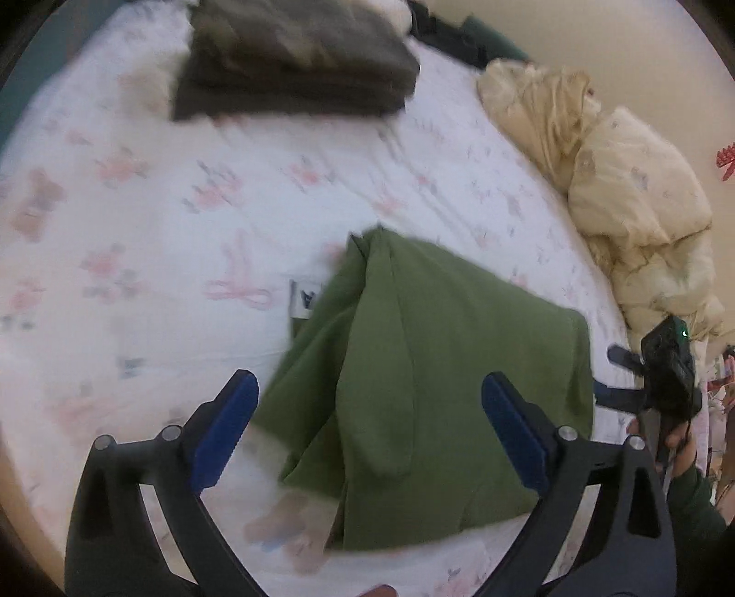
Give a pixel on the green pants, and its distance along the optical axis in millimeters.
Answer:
(427, 377), 174 millimeters

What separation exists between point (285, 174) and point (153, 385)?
21.1 centimetres

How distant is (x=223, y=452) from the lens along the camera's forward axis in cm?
7.2

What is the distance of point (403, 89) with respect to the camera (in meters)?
0.288

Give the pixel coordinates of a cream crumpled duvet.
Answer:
[634,193]

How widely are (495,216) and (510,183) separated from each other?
0.142 m

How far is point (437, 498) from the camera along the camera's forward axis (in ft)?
0.500

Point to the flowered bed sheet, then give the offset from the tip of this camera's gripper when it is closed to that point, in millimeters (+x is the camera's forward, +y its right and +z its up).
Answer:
(152,239), offset (37, -164, 78)

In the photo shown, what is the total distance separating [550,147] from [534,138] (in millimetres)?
47

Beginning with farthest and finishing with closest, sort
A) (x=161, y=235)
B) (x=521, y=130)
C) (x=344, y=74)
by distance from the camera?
(x=521, y=130) > (x=344, y=74) > (x=161, y=235)

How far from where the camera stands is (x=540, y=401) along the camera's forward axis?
0.670ft

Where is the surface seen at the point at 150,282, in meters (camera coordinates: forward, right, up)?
(0.158, -0.154, 0.010)

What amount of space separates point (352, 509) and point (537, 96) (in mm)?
799

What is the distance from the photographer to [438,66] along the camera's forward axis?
2.020 feet

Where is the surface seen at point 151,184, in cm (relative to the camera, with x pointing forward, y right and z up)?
(17.7, -18.6, 9.7)

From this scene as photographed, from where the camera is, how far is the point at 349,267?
21.1 centimetres

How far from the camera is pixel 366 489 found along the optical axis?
140mm

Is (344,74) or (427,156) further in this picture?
(427,156)

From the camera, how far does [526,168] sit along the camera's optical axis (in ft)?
1.717

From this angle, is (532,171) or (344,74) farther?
(532,171)
